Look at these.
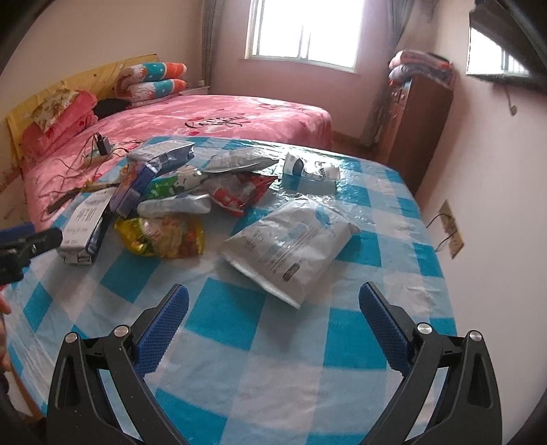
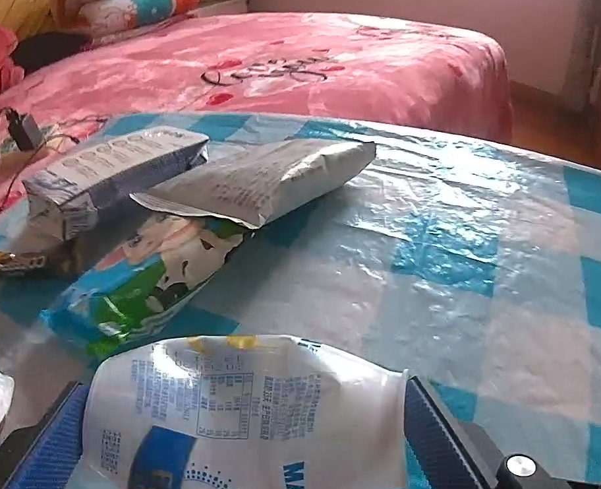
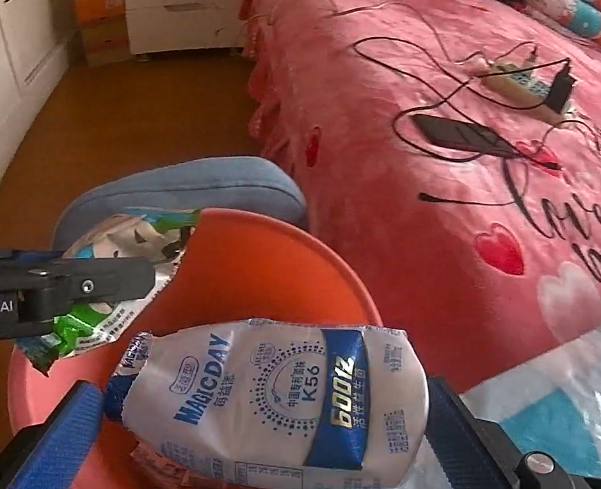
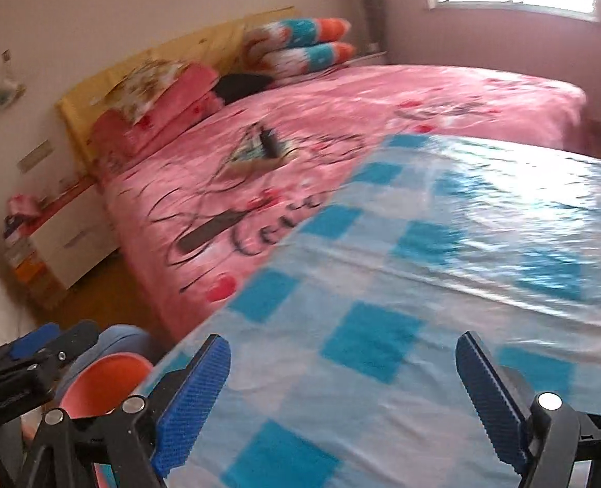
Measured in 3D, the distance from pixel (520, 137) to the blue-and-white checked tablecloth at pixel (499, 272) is 0.560 m.
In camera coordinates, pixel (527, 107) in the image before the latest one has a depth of 0.556 m.
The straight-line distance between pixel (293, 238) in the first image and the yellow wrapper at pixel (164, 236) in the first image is 0.127 m.
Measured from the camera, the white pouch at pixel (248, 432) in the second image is 0.097 m away.
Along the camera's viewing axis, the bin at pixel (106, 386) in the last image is 0.365 m out.
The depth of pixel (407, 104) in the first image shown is 0.974 m.
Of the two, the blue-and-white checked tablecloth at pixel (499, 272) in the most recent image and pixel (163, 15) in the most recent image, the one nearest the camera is the blue-and-white checked tablecloth at pixel (499, 272) in the most recent image.
